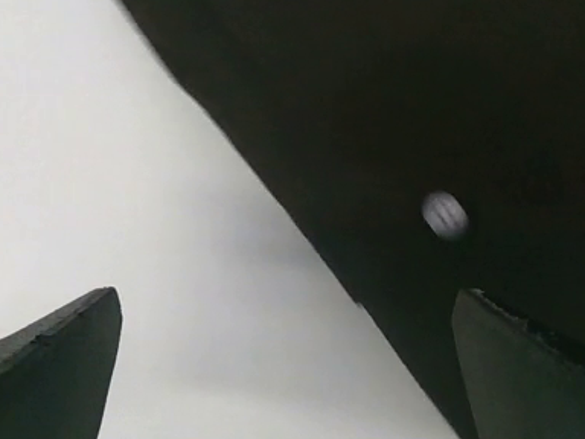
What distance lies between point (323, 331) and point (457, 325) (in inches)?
3.81

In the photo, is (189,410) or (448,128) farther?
(189,410)

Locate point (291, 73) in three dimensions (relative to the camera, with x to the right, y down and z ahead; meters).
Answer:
(0.000, -0.051, 0.210)

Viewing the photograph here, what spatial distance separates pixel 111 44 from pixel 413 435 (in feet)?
0.652

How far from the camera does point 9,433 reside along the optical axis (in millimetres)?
93

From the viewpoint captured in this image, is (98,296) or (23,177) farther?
(23,177)

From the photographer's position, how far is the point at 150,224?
0.243 metres

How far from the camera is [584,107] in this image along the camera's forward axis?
194 millimetres

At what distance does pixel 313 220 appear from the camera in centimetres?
22.1

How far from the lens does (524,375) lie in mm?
108

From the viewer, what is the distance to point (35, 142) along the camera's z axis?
0.790ft

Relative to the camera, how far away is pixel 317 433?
25.4 centimetres

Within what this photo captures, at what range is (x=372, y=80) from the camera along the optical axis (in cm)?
20.4

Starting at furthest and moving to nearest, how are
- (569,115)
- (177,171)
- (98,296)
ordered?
(177,171) > (569,115) > (98,296)

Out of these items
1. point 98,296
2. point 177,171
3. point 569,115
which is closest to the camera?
point 98,296

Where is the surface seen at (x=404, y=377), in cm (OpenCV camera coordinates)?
(4.6, 6.4, 24.5)

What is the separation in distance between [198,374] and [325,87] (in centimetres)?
13.0

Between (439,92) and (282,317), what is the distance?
0.353 feet

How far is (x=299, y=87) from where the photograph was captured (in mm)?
209

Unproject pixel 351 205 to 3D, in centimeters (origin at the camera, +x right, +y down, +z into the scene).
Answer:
(2.1, -0.5, 21.5)

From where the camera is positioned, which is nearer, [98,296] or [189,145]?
[98,296]
